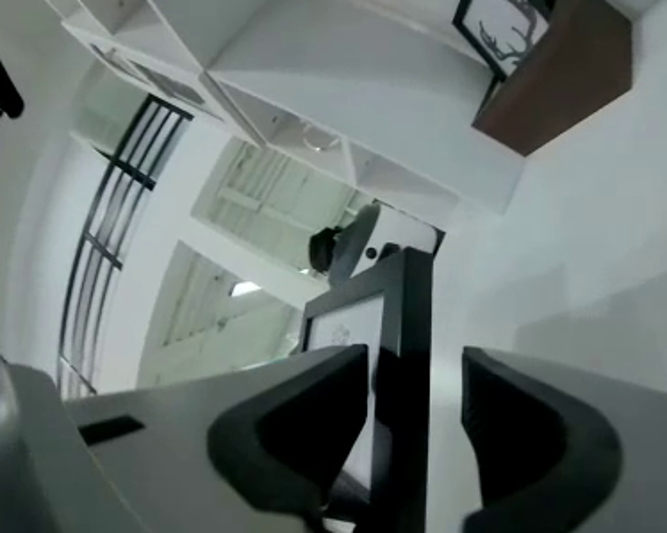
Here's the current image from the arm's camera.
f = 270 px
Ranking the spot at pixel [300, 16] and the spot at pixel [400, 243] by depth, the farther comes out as the spot at pixel [400, 243].
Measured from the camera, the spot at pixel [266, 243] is 4.082 m away.
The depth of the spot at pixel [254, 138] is 0.601 m.
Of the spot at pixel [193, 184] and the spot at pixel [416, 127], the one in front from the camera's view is the spot at pixel [416, 127].
